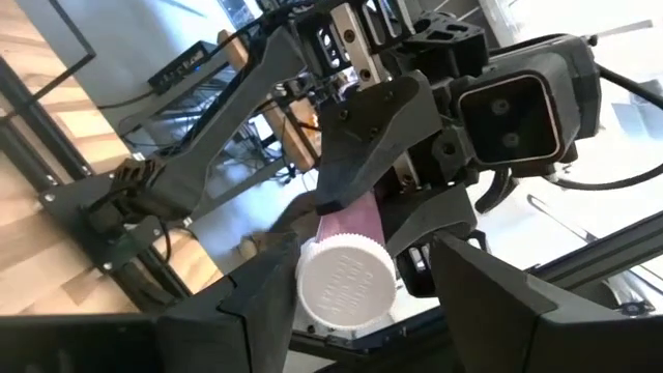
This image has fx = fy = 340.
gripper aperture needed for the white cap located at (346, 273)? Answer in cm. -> approx. 2.5 centimeters
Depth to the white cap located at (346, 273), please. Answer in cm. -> approx. 8.6 centimeters
